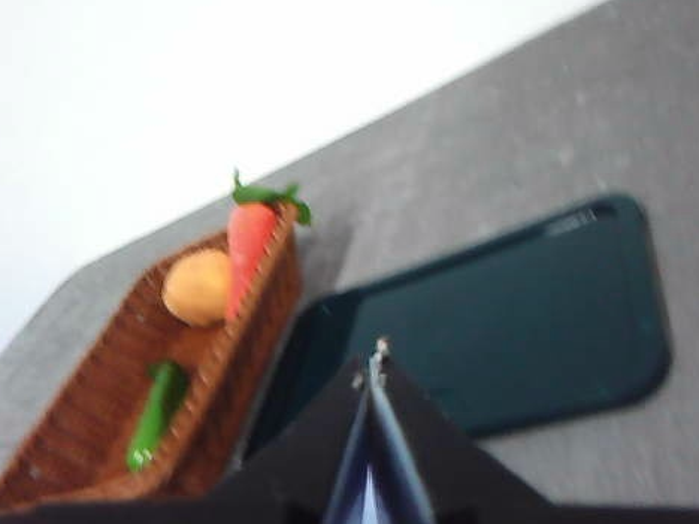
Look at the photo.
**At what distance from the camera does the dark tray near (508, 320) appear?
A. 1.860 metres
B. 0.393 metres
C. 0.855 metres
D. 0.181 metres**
B. 0.393 metres

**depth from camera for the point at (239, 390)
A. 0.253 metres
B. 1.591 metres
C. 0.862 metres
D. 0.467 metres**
D. 0.467 metres

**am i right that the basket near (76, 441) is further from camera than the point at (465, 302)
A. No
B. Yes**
B. Yes

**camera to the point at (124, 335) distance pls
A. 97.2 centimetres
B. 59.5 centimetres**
B. 59.5 centimetres

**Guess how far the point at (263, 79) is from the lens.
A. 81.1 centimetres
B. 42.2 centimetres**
A. 81.1 centimetres

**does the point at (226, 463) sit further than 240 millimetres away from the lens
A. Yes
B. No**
A. Yes

